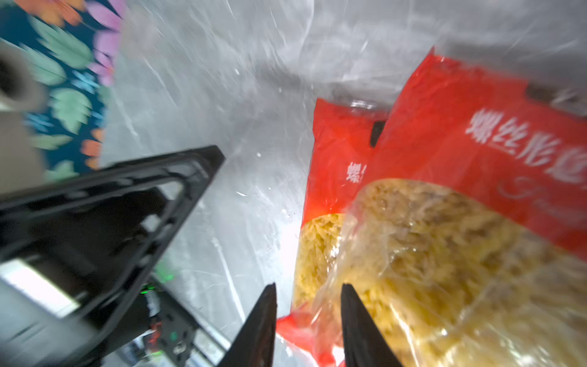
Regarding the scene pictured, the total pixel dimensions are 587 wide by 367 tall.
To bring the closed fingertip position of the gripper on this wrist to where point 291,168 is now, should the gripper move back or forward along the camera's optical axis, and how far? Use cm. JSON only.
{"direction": "forward", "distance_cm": 13.5}

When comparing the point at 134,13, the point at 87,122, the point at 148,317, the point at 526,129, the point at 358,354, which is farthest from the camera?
the point at 87,122

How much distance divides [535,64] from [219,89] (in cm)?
30.9

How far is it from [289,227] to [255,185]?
6.4 centimetres

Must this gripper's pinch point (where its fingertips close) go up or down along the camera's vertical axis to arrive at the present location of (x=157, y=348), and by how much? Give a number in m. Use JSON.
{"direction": "down", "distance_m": 0.188}

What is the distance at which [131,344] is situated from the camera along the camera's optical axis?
0.319m

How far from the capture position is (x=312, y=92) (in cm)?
21.8

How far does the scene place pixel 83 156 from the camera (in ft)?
1.444

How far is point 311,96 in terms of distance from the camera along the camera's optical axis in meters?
0.219

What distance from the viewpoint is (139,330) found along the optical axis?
0.920 feet

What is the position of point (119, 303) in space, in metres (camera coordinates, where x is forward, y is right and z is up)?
(0.092, -0.085, -0.053)

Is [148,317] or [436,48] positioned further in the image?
[148,317]

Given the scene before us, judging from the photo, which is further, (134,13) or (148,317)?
(134,13)

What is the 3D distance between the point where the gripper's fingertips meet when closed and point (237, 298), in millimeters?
209

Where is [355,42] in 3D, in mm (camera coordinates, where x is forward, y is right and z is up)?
(200, 46, 123)

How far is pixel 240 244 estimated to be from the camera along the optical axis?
25.8 centimetres

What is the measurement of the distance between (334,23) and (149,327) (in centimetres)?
43.7

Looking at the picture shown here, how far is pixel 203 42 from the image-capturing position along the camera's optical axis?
284mm

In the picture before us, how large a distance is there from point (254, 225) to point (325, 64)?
0.187 m

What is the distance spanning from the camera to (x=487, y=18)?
0.522 ft

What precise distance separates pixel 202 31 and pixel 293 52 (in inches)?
6.08

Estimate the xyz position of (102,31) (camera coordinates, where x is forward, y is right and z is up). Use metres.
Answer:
(0.406, -0.407, 0.271)

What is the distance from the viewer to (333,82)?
0.209 metres

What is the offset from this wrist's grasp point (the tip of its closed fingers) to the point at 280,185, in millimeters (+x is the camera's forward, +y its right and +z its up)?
(140, -29, 42)

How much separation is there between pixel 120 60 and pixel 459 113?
52.1 cm

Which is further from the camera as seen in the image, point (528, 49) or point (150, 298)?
point (150, 298)

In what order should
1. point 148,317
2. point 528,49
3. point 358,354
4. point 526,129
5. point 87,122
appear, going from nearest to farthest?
point 358,354
point 526,129
point 528,49
point 148,317
point 87,122
